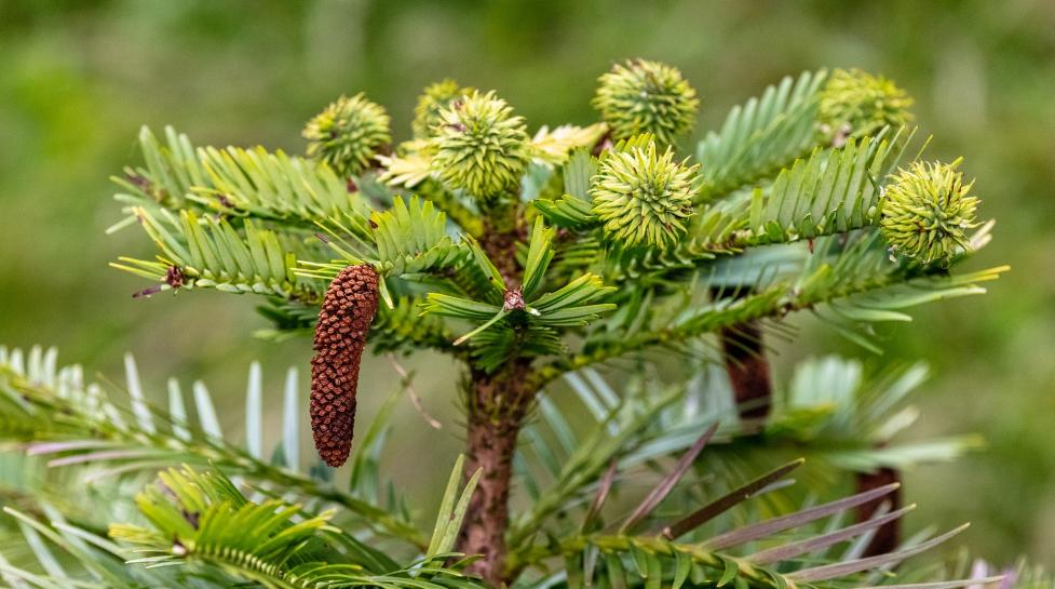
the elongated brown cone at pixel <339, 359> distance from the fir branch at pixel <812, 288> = 234mm.
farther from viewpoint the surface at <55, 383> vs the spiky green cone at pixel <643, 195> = The surface at <55, 383>.
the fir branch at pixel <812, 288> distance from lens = 761mm.
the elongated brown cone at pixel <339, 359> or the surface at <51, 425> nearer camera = The elongated brown cone at pixel <339, 359>.
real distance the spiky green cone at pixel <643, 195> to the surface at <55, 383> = 374mm.
